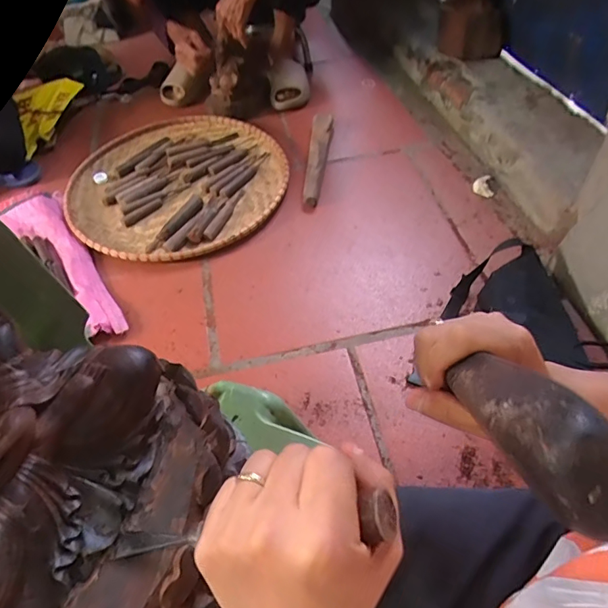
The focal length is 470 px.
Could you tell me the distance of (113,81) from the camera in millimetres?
1272

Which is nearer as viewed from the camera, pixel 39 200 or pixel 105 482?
pixel 105 482

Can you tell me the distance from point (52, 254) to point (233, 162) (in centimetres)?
42.6

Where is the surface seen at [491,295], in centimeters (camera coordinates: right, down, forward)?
(30.6, -1.3, 76.2)

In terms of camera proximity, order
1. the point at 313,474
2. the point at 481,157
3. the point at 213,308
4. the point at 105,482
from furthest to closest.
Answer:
the point at 481,157
the point at 213,308
the point at 105,482
the point at 313,474

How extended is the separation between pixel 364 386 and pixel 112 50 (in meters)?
1.228

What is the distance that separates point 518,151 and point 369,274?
38.1 centimetres

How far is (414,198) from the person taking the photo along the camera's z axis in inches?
38.36

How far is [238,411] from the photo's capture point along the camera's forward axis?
0.442m

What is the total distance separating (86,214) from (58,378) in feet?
2.702

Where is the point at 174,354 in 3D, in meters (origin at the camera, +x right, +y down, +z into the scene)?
(-0.216, 0.084, 0.779)

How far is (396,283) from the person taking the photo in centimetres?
85.2

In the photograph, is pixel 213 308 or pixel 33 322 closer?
pixel 33 322

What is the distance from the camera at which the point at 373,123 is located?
43.14 inches

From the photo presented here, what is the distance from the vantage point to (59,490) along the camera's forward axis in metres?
0.268

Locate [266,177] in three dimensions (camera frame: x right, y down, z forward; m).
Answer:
(-0.083, -0.277, 1.031)

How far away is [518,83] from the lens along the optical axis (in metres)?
1.032

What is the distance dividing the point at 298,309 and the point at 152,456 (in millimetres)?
550

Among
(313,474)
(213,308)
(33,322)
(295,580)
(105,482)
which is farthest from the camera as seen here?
(213,308)

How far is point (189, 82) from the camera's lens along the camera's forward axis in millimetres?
1110

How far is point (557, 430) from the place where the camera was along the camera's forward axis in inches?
5.29

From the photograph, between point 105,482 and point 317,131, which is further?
point 317,131

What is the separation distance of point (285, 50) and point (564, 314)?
885 mm
